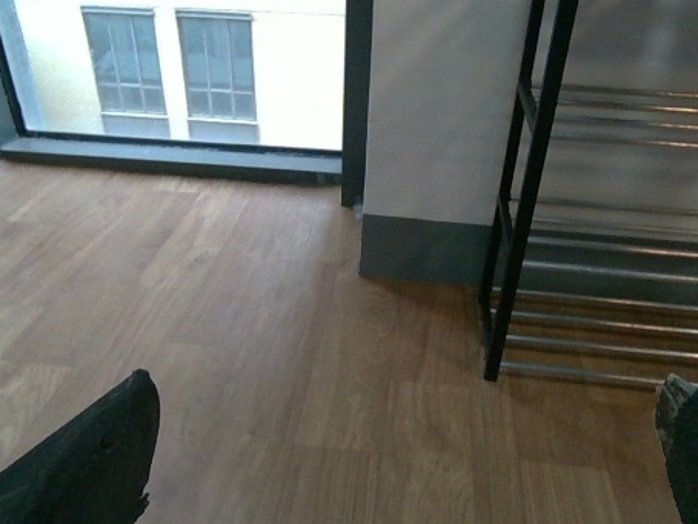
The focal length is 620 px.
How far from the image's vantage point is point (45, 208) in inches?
49.24

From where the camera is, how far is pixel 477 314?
944 millimetres

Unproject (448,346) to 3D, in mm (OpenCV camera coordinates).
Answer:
(142, 121, 881)

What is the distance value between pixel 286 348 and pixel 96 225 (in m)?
0.551

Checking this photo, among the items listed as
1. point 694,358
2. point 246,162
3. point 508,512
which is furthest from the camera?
point 246,162

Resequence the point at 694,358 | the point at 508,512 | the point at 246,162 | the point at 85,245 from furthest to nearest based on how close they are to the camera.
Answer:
the point at 246,162 > the point at 85,245 > the point at 694,358 > the point at 508,512

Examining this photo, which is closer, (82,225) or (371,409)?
(371,409)

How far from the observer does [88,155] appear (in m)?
1.435

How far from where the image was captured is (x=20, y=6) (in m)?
1.517

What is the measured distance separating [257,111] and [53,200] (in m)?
0.546

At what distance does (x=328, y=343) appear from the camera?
2.911 ft

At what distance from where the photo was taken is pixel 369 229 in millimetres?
1023

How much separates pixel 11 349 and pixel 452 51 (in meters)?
0.749

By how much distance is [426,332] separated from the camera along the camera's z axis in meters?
0.908

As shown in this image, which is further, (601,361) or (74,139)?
(74,139)

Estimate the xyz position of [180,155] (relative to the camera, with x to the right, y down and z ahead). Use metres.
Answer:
(-0.398, -0.251, 1.450)

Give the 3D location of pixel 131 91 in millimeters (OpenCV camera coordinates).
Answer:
(-567, -445, 1594)

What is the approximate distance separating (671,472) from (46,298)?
1.033 metres

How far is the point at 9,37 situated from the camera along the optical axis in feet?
4.765

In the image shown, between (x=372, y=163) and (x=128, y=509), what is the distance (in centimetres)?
90.5

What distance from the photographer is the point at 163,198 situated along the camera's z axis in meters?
1.290

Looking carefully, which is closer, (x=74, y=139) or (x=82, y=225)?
(x=82, y=225)

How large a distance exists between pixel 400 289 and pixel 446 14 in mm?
423
